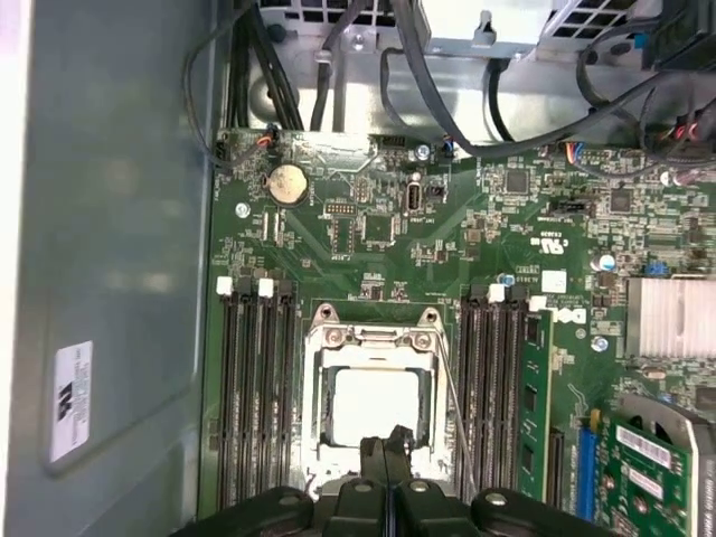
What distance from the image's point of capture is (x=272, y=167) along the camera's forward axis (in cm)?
23.3

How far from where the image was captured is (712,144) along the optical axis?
242 millimetres

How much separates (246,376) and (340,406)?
5.1cm

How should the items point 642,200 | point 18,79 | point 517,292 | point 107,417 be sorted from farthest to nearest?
point 642,200 > point 517,292 > point 107,417 > point 18,79

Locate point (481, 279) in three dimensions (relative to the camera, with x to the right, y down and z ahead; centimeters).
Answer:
(6.7, 0.2, 24.0)

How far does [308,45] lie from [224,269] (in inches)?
5.46

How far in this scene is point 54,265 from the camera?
114mm

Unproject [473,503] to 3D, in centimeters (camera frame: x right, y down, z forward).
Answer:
(2.9, 5.6, 10.8)

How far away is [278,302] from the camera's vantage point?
0.752ft

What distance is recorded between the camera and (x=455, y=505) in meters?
0.102

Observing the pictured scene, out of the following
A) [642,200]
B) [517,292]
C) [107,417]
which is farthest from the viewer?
[642,200]

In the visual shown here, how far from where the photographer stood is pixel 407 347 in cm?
23.1

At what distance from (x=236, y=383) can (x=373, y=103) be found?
173mm

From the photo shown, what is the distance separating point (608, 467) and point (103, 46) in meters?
0.273

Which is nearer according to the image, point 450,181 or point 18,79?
point 18,79

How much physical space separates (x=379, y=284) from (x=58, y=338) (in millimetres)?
152

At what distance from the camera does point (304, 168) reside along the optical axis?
238 millimetres

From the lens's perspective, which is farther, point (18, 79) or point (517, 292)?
point (517, 292)

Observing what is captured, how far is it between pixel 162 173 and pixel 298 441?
14.8cm

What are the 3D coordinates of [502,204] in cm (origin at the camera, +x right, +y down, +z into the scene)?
(8.0, -3.8, 24.1)

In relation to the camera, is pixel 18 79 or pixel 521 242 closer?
pixel 18 79

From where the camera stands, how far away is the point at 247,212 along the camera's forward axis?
23.6cm

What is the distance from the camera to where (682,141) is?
238mm
